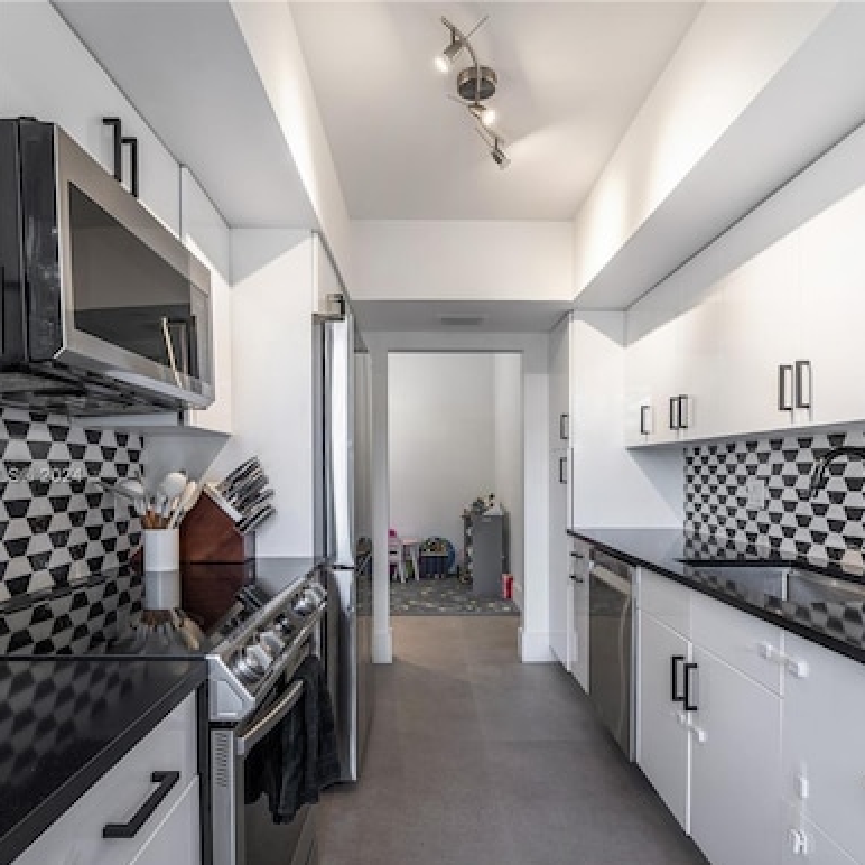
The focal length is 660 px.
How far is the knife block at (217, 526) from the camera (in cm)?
224.6
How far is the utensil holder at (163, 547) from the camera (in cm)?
194.2
